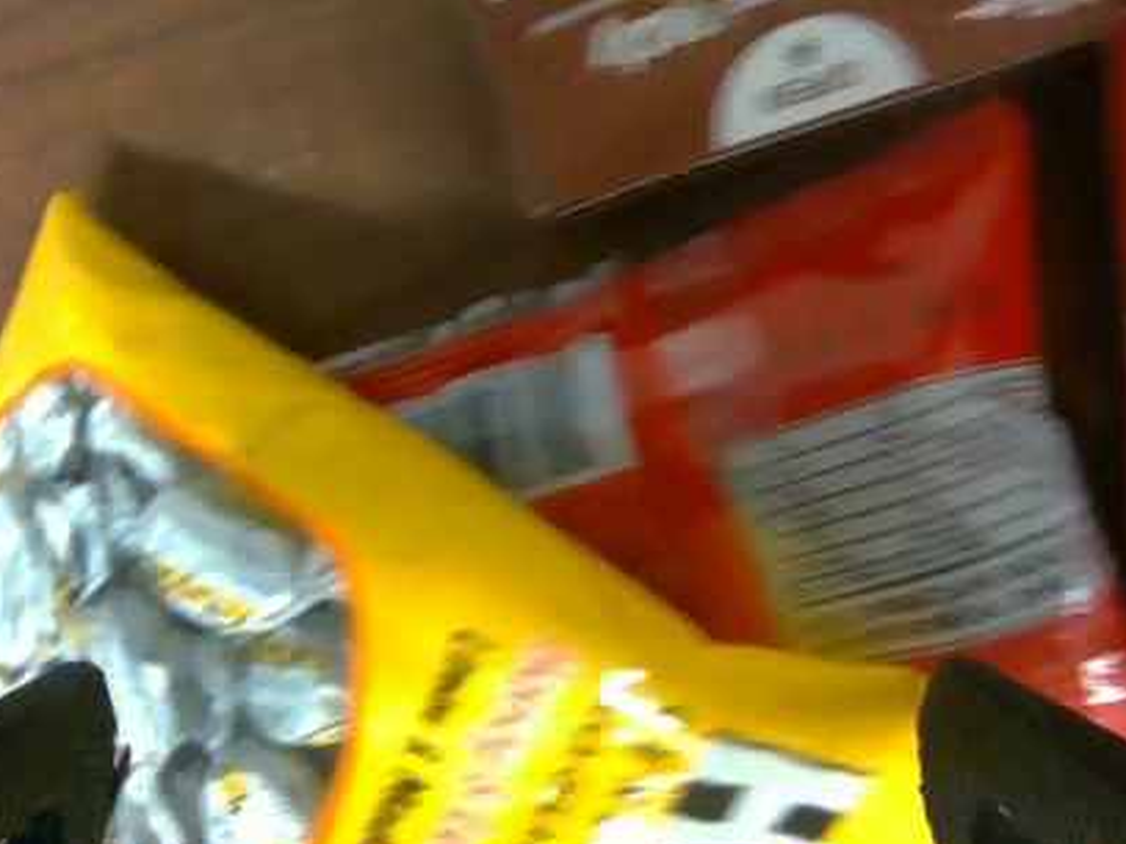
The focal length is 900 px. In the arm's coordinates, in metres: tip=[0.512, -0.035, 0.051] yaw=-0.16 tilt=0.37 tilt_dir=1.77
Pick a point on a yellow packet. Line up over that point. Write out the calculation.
Yellow packet: at (455, 712)
Going straight down, the gripper lands at: (510, 705)
Gap right in the picture ≈ -0.007 m
Gap up in the picture ≈ -0.002 m
Picture right, in the arm's axes = (cos(yaw), sin(yaw)) = (cos(-0.16), sin(-0.16)) = (0.987, -0.159)
Picture up, in the arm's axes = (-sin(yaw), cos(yaw)) = (0.159, 0.987)
Move = gap right × picture right + gap up × picture up = -0.007 × (0.987, -0.159) + (-0.002) × (0.159, 0.987) = (-0.007, -0.001) m
Goal = tip + move = (0.512, -0.035) + (-0.007, -0.001) = (0.505, -0.036) m
Length of the move = √((-0.007)² + (-0.001)²) = 0.007 m
Lined up before the move (within 0.02 m)? 0.007 < 0.02, so yes
